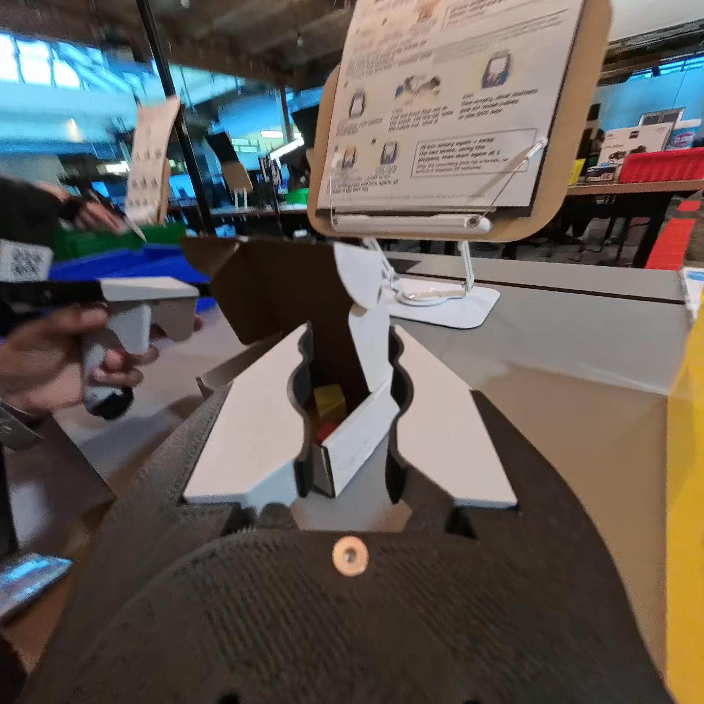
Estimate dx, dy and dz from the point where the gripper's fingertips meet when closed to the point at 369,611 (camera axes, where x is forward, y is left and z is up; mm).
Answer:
(-109, -3, -53)

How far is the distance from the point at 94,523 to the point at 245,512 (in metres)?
0.260

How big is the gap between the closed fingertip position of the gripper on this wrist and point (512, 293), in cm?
45.1

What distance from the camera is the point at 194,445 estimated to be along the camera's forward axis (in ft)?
0.241

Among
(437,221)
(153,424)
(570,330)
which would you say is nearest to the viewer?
(153,424)

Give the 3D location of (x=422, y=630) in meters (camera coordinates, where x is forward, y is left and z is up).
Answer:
(0.042, -0.010, -0.040)

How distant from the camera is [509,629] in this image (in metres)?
0.042

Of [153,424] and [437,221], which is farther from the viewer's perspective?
[437,221]

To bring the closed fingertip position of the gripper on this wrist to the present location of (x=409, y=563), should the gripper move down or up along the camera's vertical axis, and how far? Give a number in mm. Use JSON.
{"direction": "down", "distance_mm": 50}

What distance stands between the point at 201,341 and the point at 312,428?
0.897ft

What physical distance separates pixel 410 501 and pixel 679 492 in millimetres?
204

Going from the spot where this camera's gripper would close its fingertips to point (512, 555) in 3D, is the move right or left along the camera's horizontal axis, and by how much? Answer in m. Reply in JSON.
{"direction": "right", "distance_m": 0.029}

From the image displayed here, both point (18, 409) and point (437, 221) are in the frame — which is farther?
point (437, 221)

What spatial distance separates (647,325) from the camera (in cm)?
37.6

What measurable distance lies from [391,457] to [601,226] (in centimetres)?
521.4

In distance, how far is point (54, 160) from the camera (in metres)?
4.840

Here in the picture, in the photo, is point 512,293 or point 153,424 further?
point 512,293

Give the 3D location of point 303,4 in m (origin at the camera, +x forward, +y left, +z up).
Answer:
(4.890, 0.804, 5.745)

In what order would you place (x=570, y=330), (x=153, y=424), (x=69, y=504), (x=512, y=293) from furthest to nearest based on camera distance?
1. (x=69, y=504)
2. (x=512, y=293)
3. (x=570, y=330)
4. (x=153, y=424)

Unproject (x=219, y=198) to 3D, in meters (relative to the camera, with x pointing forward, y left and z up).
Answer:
(4.500, 2.020, 2.338)

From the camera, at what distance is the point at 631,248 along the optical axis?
2.903 m

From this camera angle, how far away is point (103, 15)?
14.242 feet

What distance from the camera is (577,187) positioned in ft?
4.562

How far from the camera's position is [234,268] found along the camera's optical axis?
24.8 cm

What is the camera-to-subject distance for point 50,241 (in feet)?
0.853

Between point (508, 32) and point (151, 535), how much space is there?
1.596 ft

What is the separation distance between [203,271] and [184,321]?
0.081m
